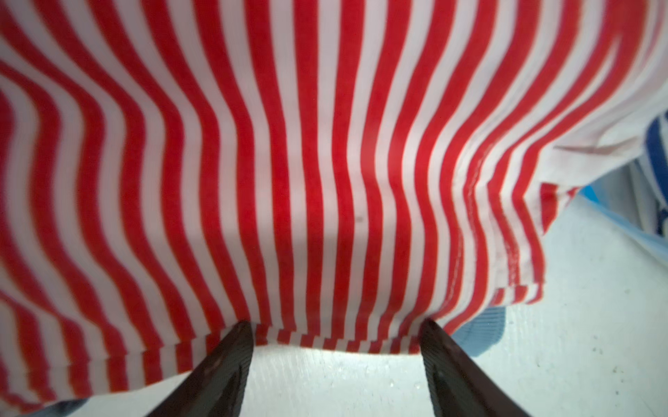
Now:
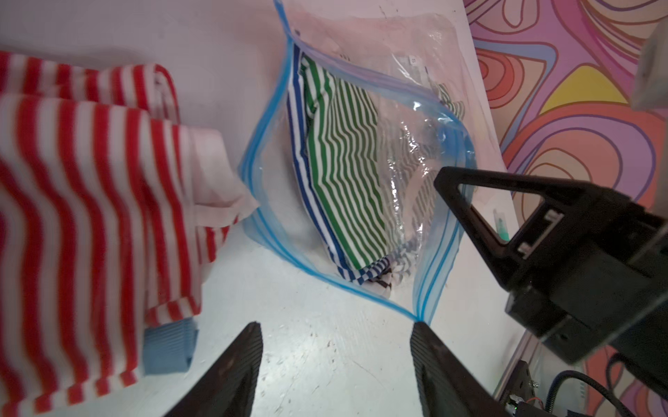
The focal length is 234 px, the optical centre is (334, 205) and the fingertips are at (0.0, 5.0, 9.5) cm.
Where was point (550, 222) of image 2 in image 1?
out of view
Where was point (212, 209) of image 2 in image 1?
[580, 157]
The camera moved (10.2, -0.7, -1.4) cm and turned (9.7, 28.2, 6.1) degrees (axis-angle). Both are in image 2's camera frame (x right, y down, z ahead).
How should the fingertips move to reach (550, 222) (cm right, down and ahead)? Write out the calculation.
Match in image 1: out of view, so can't triangulate
Depth by eye ≈ 12.9 cm
Right of the camera = (x - centre x) · depth / focal length = (550 - 334) · 12.9 / 234 = 11.9 cm
Down from the camera = (y - centre y) · depth / focal length = (222 - 205) · 12.9 / 234 = 0.9 cm
Offset = (right, down, depth) - fingertips = (11.9, 0.9, 12.9) - (0.0, 5.0, 9.5) = (11.9, -4.1, 3.4) cm
Between the fingers? no
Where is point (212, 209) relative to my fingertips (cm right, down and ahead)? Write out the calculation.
Match in image 1: (580, 157)
Lens distortion: small
Corrected for the turn = (580, 157) rotated by (-9.7, -28.2, -6.1) degrees = (406, 192)
Shift in x = 406 - 212 = 194 px
Pixels from centre = 406 - 334 = 72 px
Depth = (focal length · move right - pixels from centre · move ahead) / shift = (234 · 10.2 - 72 · (-1.4)) / 194 = (2386.8 - (-100.8)) / 194 = 2487.6 / 194 = 12.8 cm
Right of the camera = (x - centre x) · depth / focal length = (212 - 334) · 12.8 / 234 = -6.7 cm
Down from the camera = (y - centre y) · depth / focal length = (209 - 205) · 12.8 / 234 = 0.2 cm
Offset = (right, down, depth) - fingertips = (-6.7, 0.2, 12.8) - (0.0, 5.0, 9.5) = (-6.7, -4.8, 3.3) cm
Between the fingers? no
